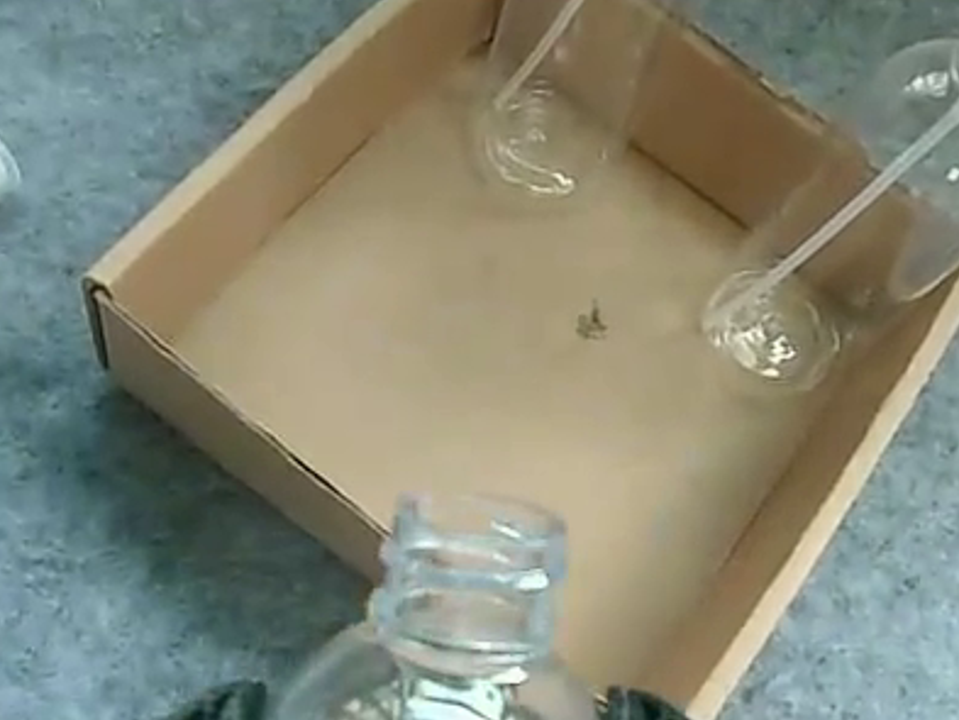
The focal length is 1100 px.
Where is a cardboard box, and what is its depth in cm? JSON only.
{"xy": [330, 303], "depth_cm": 27.2}
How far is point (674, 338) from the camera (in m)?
0.290
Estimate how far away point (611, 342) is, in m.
0.285
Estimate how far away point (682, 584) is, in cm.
26.7
